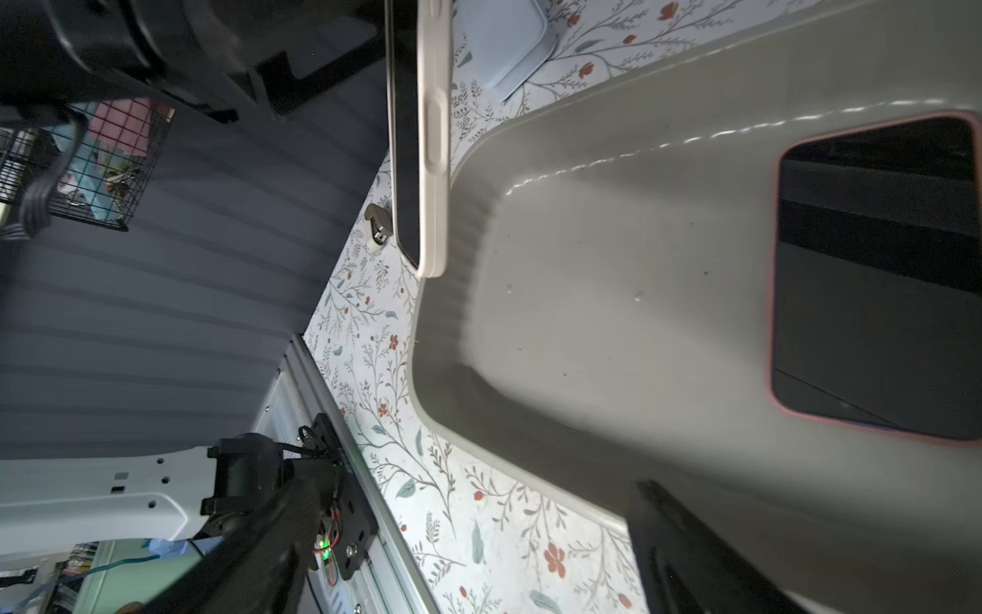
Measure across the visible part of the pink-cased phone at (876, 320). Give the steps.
Real size ≈ 14.7 cm
Edge pixels: (876, 130), (876, 427)
Size in pixels = 427 − 130 = 297 px
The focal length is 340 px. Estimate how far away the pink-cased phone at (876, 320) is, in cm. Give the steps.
Distance = focal length × real size ÷ size in pixels = 340 × 14.7 ÷ 297 = 16.8 cm
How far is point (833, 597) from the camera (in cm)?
13.0
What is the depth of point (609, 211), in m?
0.286
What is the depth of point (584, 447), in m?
0.246
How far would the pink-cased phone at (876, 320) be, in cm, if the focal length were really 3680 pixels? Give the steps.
Distance = focal length × real size ÷ size in pixels = 3680 × 14.7 ÷ 297 = 182.1 cm
